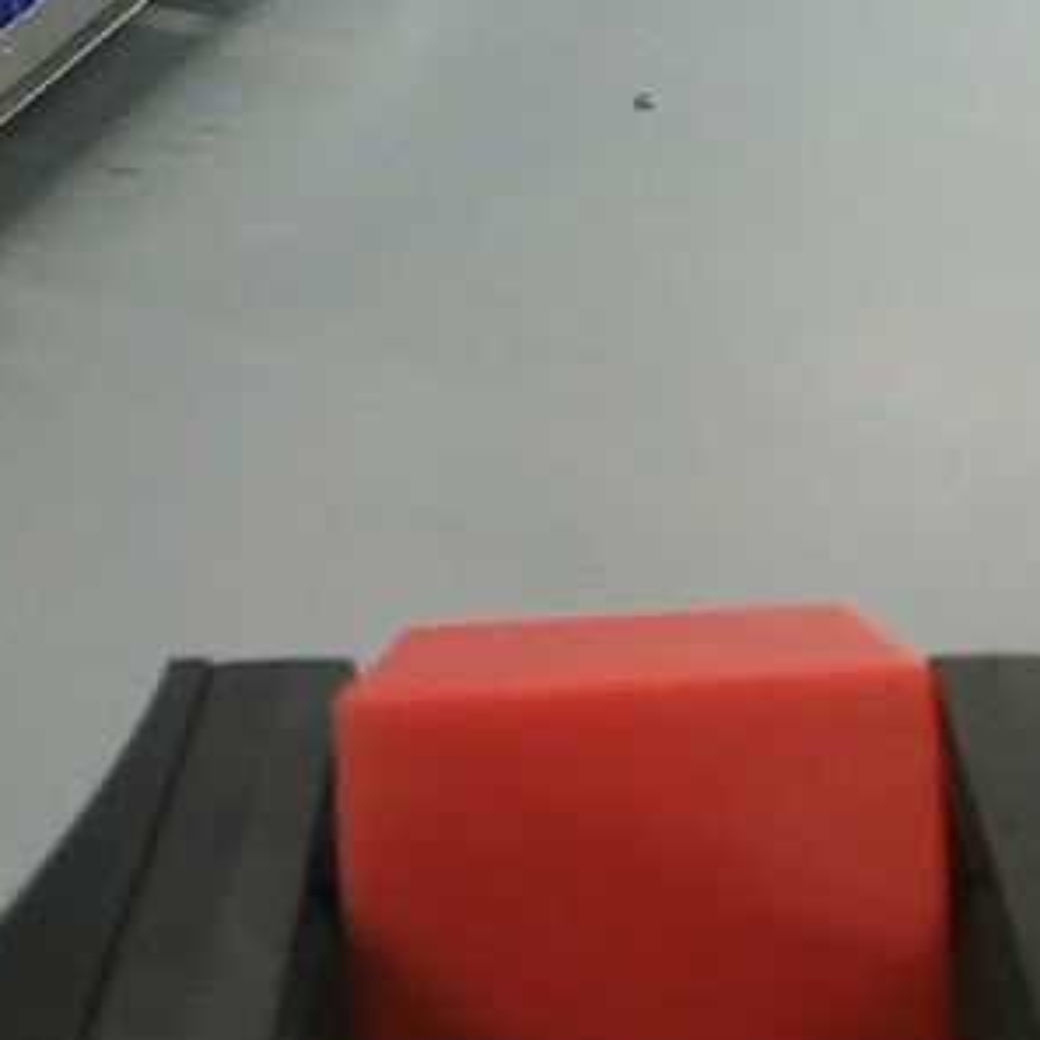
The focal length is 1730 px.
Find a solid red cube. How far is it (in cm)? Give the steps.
Location: (646, 838)
Edges: (351, 926), (946, 902)
Span in pixels = √((946 − 351)² + (926 − 902)²) = 595 px
Actual span ≈ 3.5 cm
Depth = focal length × actual span / span in pixels = 1730 × 3.5 / 595 = 10.2 cm
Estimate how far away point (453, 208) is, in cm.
183.1
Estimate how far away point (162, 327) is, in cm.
170.0
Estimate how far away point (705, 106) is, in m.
1.951
